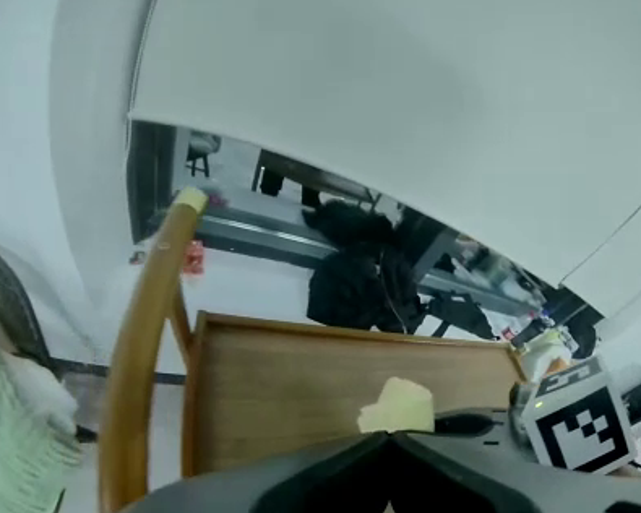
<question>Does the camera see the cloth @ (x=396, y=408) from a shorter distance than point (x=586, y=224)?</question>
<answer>yes</answer>
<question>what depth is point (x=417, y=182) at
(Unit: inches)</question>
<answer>roughly 23.4 inches</answer>
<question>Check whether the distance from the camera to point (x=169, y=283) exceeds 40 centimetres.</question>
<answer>no</answer>
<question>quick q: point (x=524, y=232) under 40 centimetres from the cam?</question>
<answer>no</answer>
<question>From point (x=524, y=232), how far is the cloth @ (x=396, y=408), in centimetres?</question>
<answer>roughly 86.1 centimetres</answer>
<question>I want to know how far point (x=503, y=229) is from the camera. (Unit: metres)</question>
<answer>roughly 0.685 metres</answer>
